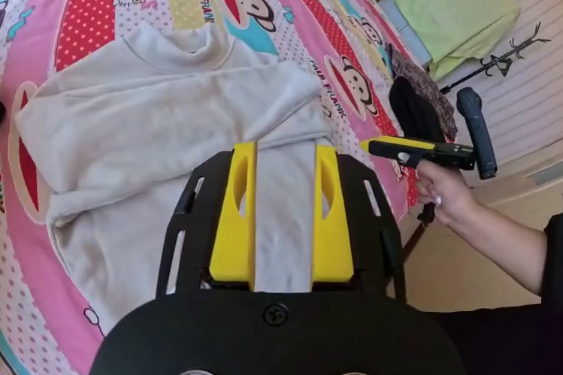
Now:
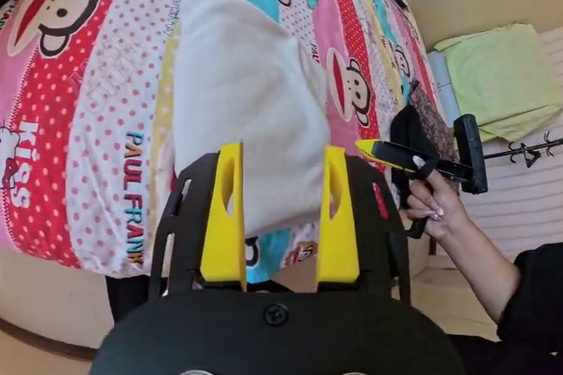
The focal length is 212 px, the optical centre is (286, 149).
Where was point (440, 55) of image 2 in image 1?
[390, 2]
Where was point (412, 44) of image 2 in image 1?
[370, 9]
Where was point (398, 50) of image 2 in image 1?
[364, 23]
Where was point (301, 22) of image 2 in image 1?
[292, 42]
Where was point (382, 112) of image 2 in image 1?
[380, 92]
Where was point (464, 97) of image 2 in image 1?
[425, 33]
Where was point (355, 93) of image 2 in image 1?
[358, 89]
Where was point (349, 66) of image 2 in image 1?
[345, 66]
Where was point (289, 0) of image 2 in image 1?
[272, 24]
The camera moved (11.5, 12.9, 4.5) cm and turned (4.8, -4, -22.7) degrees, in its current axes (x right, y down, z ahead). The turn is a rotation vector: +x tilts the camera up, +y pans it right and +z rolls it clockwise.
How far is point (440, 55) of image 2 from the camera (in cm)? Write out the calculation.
Match in image 1: (390, 2)
Lens distortion: too large to triangulate
Estimated depth ≈ 180.4 cm
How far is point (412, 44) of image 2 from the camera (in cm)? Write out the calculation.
Match in image 1: (370, 9)
Lens distortion: too large to triangulate
Estimated depth ≈ 103.6 cm
